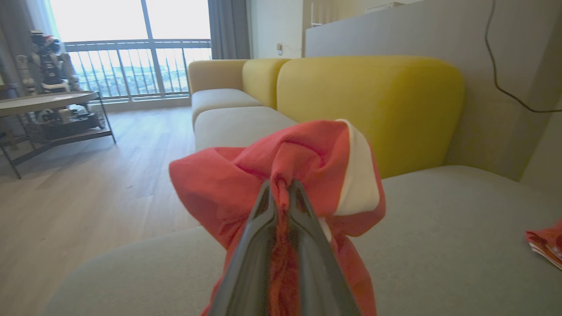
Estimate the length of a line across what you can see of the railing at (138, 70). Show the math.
Actual size ≈ 85.0 cm
Edges: (137, 40), (139, 97)
Size in the image = sqrt((139 - 137)^2 + (97 - 40)^2) = 57 px
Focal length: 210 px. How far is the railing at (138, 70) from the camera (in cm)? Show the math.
Depth = focal length * actual size / size in the image = 210 * 85.0 / 57 = 313.2 cm
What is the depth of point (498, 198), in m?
0.48
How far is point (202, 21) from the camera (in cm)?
333.2
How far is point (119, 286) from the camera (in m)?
0.31
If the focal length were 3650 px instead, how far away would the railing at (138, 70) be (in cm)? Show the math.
Depth = focal length * actual size / size in the image = 3650 * 85.0 / 57 = 5443.0 cm
